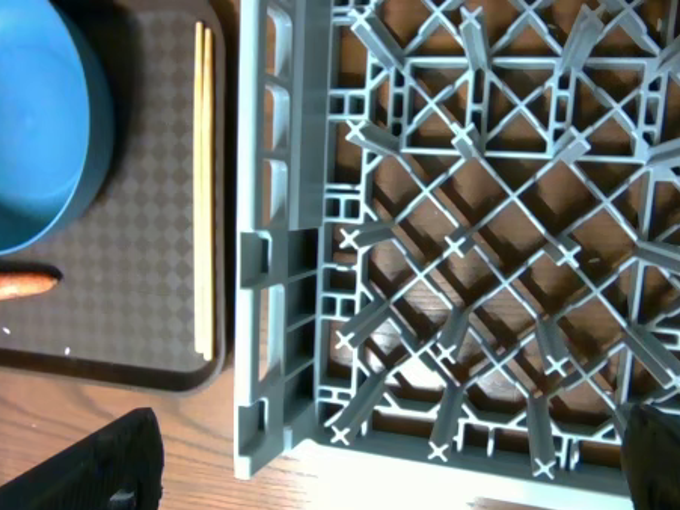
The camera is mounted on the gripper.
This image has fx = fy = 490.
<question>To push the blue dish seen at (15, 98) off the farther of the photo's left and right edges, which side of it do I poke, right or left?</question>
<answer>left</answer>
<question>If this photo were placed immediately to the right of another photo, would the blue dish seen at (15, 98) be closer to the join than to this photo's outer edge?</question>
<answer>yes</answer>
